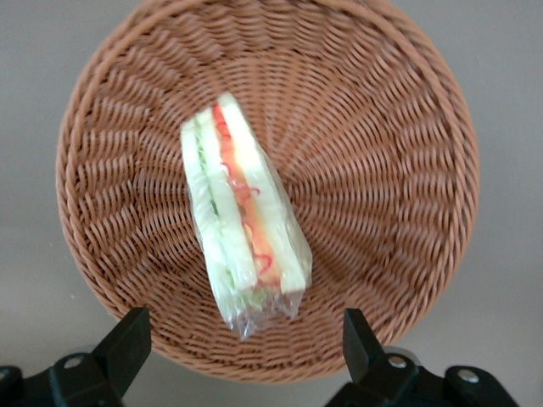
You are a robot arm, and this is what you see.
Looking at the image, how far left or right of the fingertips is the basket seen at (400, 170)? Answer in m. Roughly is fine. Right by 0.11 metres.
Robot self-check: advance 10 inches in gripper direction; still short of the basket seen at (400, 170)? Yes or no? No.
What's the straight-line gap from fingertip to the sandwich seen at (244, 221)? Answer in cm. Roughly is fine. Approximately 5 centimetres.
